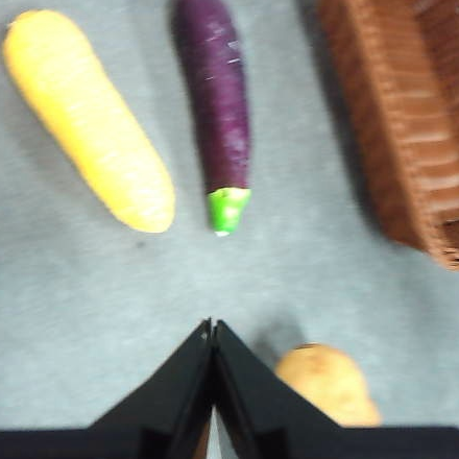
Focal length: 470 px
Best lateral move for the gripper to line up with the yellow corn chunk: left.
In the camera's frame, moving the yellow corn chunk at pixel (56, 72) to where the eggplant at pixel (208, 42) is takes 3 inches to the right, 2 inches up and 2 inches forward.
